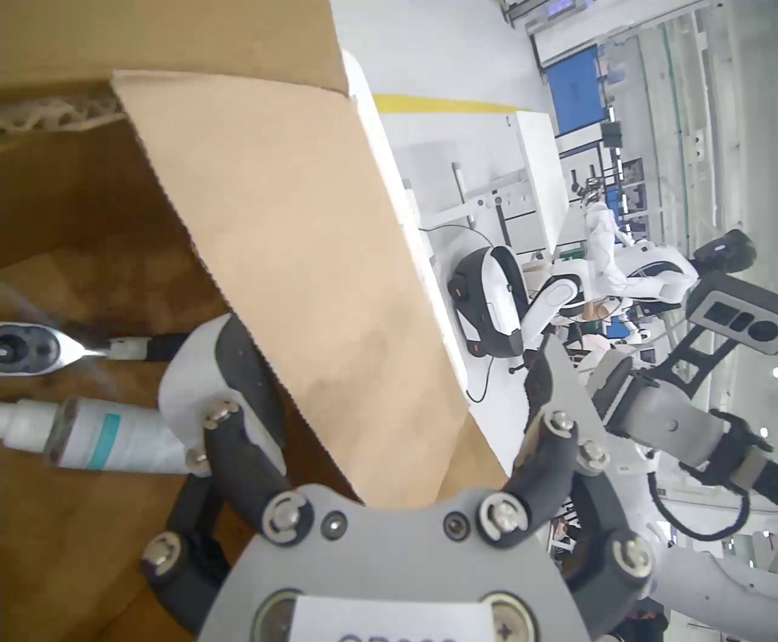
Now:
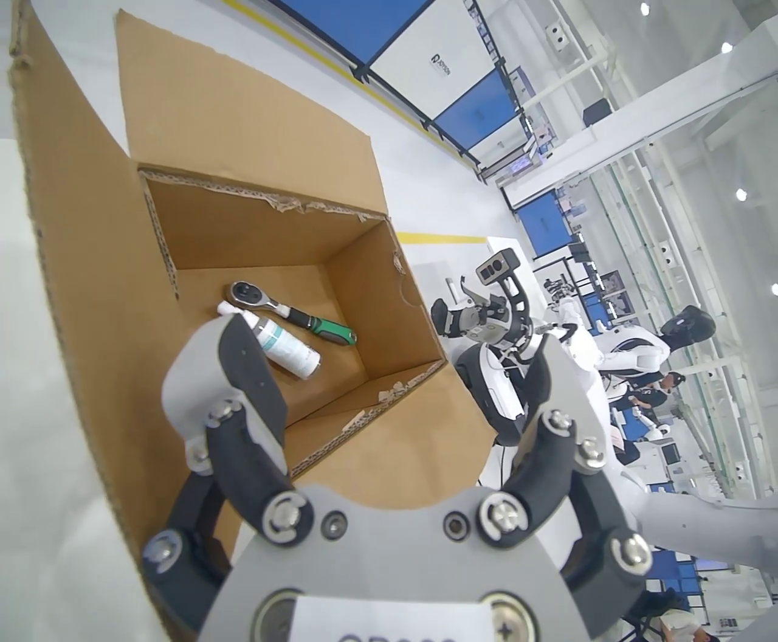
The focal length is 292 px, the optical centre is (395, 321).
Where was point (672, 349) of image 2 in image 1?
[700, 276]
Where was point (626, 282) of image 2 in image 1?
[647, 173]
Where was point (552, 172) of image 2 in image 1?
[597, 21]
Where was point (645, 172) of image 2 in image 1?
[701, 40]
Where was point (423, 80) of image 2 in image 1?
out of view
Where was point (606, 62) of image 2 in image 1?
out of view
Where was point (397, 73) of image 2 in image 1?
out of view
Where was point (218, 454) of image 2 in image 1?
on the gripper
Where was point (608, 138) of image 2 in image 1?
out of view
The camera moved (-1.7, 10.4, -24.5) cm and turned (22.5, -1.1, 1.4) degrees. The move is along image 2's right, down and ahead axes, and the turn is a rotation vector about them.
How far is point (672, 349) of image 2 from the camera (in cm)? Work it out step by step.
In image 1: (700, 276)
Lens distortion: too large to triangulate
Estimated depth: about 155.6 cm
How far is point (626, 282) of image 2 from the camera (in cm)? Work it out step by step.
In image 1: (647, 173)
Lens distortion: too large to triangulate
Estimated depth: about 578.3 cm
